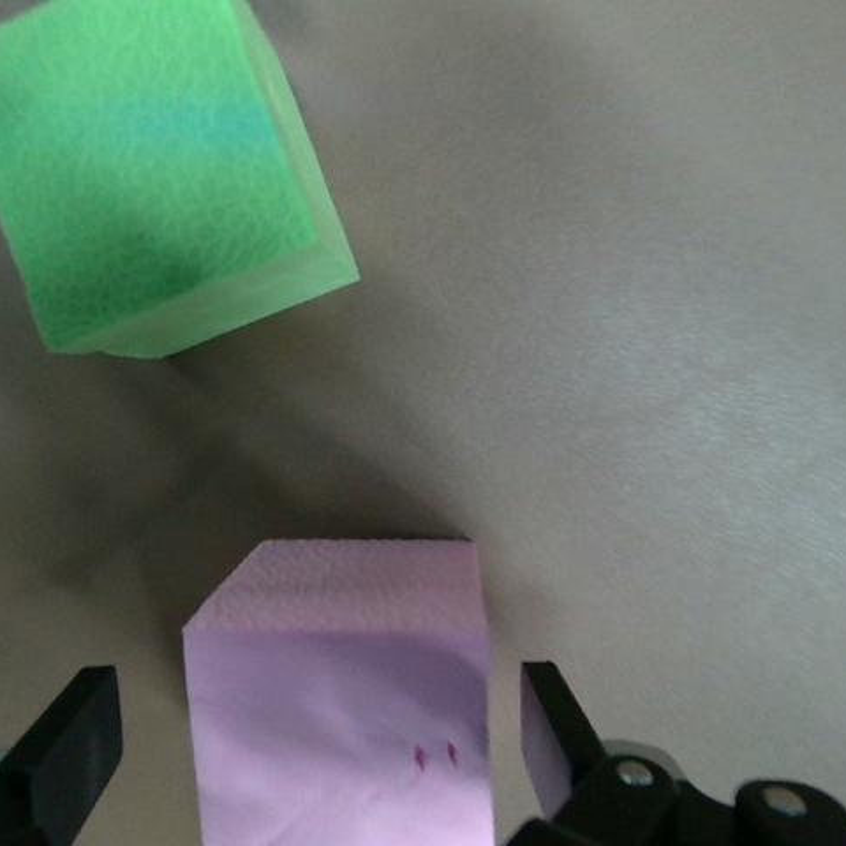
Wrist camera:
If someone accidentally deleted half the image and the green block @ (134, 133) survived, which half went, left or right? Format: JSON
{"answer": "right"}
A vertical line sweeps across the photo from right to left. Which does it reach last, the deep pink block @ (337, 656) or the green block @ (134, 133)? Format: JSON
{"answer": "the green block"}
